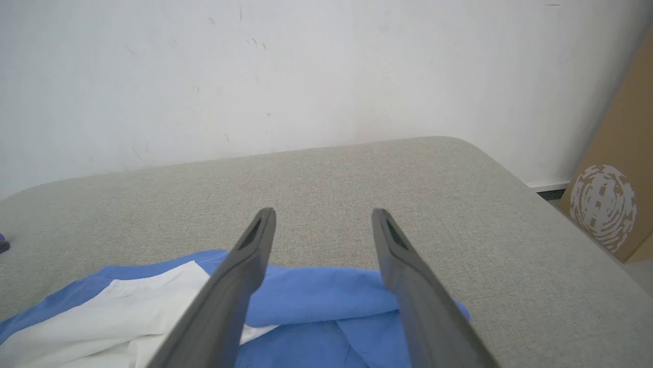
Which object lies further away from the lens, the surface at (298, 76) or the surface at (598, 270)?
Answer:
The surface at (298, 76) sits farther back.
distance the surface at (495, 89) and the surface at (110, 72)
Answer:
My estimate is 94.0cm.
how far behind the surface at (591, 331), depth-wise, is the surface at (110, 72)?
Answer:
About 35.7cm.
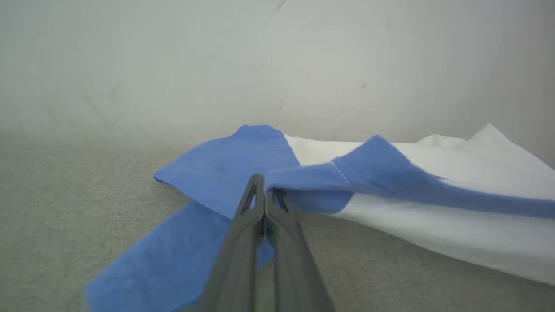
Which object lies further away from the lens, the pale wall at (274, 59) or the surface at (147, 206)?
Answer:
The pale wall at (274, 59) sits farther back.
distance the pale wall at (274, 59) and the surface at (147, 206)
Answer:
My estimate is 22.4cm.
